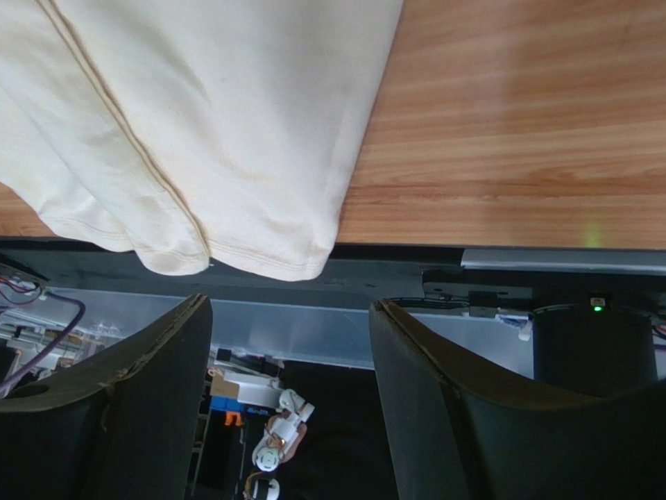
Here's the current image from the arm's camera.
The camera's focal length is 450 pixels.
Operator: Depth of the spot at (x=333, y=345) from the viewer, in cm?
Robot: 63.2 cm.
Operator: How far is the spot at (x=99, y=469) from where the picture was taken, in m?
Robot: 0.063 m.
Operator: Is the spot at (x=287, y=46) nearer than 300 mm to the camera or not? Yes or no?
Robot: Yes.
